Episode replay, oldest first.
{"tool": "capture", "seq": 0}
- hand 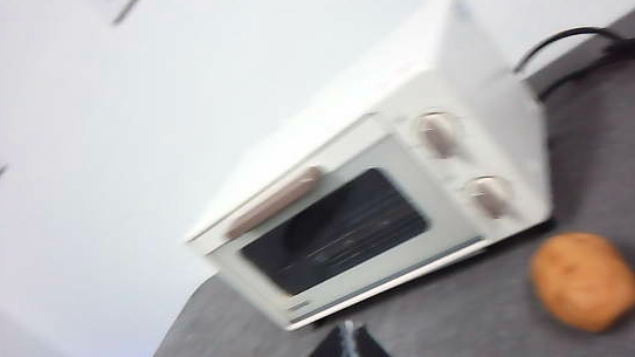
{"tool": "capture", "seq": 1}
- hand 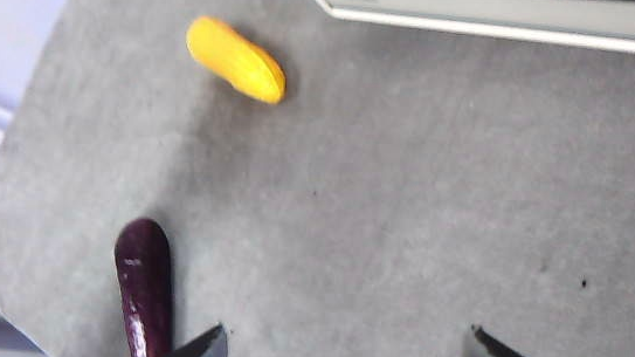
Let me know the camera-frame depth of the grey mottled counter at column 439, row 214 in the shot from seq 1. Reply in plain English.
The camera sees the grey mottled counter at column 439, row 214 in the shot from seq 1 at a depth of 0.367 m.

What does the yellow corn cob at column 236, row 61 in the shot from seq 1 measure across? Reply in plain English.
The width of the yellow corn cob at column 236, row 61 in the shot from seq 1 is 0.040 m.

